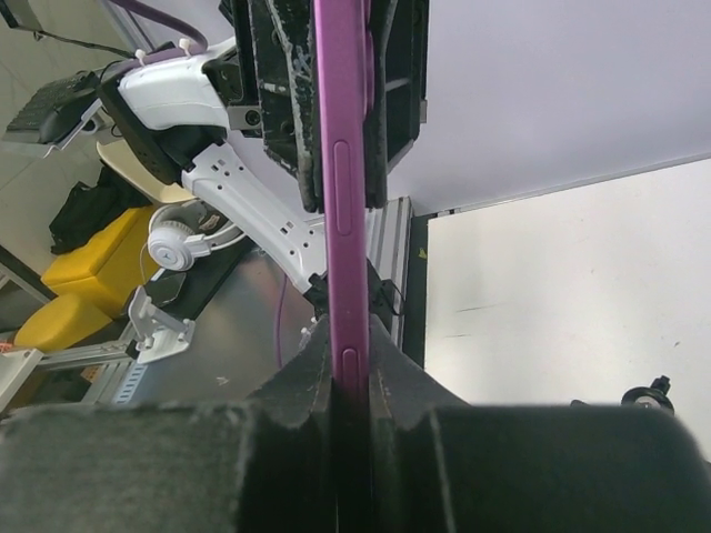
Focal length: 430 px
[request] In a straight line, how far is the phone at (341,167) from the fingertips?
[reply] roughly 74 mm
